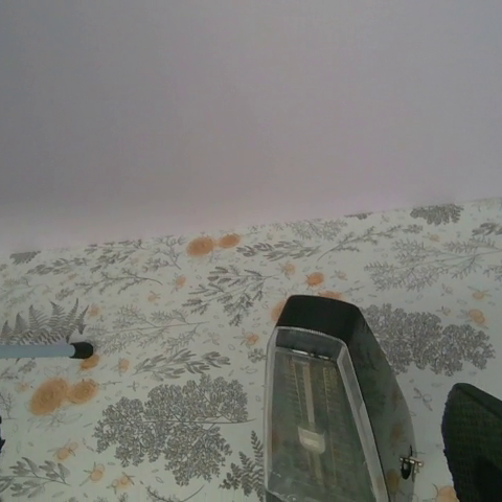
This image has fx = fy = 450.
If the end effector should aim straight at the metronome, what in-plane move is needed? Answer in millimeters.
right 64 mm and down 135 mm
